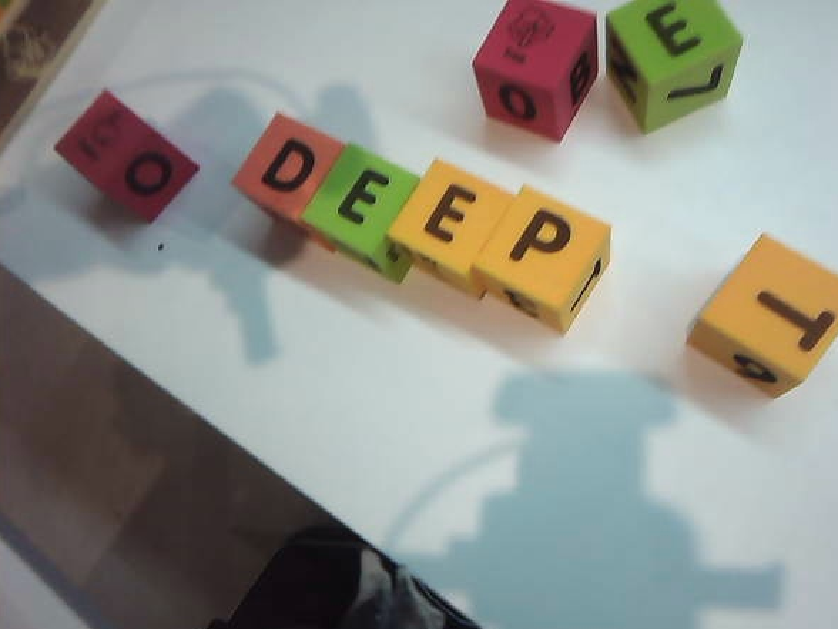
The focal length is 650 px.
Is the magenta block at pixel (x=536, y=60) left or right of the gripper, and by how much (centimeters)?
Right by 4.7 centimeters

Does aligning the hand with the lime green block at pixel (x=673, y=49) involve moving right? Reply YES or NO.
YES

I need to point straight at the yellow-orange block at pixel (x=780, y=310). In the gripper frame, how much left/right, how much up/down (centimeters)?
Right by 14.9 centimeters, down by 5.6 centimeters

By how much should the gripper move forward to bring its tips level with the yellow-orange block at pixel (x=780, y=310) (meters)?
0.191 meters

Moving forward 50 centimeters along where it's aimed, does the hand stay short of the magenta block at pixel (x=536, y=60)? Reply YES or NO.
NO

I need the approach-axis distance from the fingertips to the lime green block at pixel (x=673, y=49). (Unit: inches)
11.7 inches

